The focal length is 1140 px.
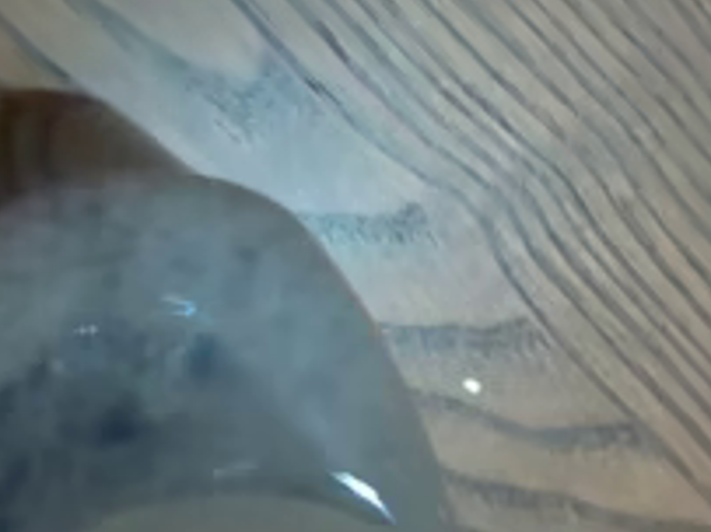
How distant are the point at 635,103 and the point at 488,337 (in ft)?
0.16

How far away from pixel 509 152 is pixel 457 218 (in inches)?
0.58

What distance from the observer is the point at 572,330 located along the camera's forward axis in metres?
0.21

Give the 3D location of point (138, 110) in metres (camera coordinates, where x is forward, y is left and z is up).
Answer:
(0.178, 0.035, 0.025)

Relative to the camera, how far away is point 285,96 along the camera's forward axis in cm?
18.6

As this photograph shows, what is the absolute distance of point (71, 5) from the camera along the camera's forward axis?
0.562ft

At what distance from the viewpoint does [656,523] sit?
0.745 ft

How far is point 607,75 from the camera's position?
0.677 feet

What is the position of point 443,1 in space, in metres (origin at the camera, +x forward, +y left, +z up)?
(0.193, -0.014, 0.044)

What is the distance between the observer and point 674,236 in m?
0.22

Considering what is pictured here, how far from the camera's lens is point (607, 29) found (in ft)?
0.67

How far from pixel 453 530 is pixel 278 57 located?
0.299 ft

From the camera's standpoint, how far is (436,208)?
7.83 inches

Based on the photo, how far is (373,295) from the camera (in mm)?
197

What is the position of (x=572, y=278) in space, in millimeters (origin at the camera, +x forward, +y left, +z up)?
(211, -38, -2)
